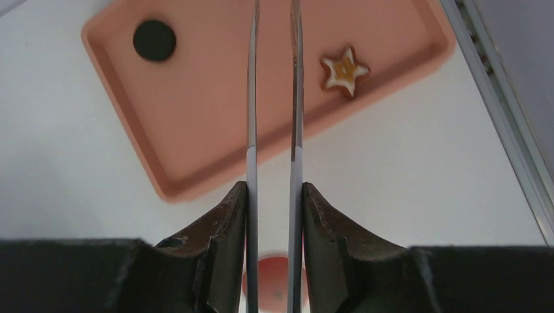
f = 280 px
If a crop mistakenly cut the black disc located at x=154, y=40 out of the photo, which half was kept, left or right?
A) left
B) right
B)

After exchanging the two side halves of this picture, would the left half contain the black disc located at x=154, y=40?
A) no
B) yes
A)

